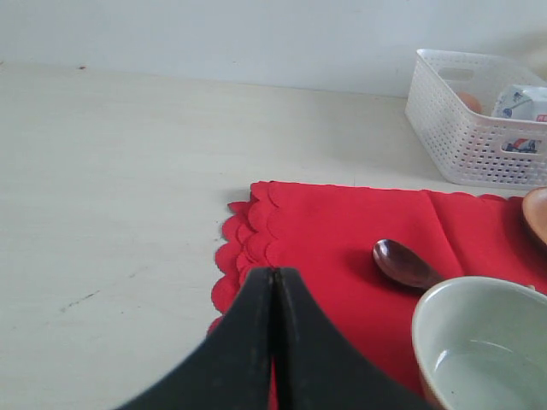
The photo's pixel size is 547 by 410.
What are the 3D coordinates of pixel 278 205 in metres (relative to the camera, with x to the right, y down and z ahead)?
(0.006, 0.019, 0.412)

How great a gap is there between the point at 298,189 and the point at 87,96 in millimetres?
339

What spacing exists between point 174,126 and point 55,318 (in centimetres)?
29.2

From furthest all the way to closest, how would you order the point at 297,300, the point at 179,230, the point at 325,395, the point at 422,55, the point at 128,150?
the point at 422,55 > the point at 128,150 > the point at 179,230 > the point at 297,300 > the point at 325,395

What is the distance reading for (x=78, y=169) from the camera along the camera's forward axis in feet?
1.446

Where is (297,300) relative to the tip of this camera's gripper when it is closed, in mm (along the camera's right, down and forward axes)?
(4, -6, -25)

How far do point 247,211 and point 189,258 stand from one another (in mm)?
78

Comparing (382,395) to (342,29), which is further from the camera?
(342,29)

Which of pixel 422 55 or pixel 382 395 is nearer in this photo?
pixel 382 395

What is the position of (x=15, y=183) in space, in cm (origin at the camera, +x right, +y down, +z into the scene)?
(-24.9, -0.3, 41.3)

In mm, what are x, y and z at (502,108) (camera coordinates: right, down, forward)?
(261, -87, 481)

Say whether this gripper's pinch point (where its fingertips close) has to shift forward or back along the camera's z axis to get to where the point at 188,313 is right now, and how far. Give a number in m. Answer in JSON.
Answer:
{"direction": "forward", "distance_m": 0.191}

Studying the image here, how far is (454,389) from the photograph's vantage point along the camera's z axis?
0.276m

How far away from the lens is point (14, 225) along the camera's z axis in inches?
14.43

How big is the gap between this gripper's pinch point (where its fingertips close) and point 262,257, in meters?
0.238

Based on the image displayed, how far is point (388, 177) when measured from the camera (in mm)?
491

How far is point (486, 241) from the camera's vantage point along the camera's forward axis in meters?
0.403

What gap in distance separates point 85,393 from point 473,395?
0.244m

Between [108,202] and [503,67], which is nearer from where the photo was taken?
[108,202]

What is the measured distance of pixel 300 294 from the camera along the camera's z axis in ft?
0.320

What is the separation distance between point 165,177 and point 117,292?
155 millimetres

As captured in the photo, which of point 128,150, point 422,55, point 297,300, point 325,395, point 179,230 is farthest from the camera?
point 422,55

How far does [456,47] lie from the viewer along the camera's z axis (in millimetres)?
638

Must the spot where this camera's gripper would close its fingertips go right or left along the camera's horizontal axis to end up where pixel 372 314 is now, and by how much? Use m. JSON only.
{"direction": "right", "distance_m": 0.074}

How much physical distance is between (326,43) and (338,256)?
1.261ft

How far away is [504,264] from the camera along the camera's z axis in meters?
0.381

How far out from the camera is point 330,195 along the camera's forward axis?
0.436 metres
